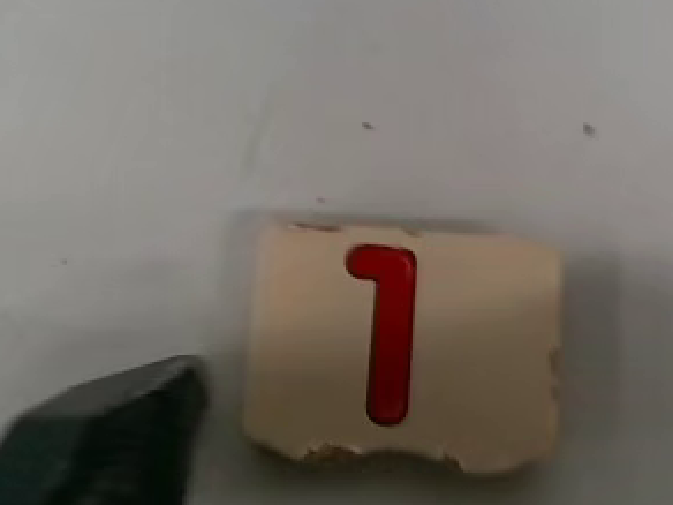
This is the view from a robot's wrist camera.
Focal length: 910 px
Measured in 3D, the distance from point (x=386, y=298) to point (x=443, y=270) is 0.8 centimetres.
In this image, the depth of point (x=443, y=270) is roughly 11.0 centimetres.
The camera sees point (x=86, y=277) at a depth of 11.4 centimetres.
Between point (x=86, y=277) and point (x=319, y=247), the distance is 2.8 centimetres.
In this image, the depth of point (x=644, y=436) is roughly 10.5 centimetres.
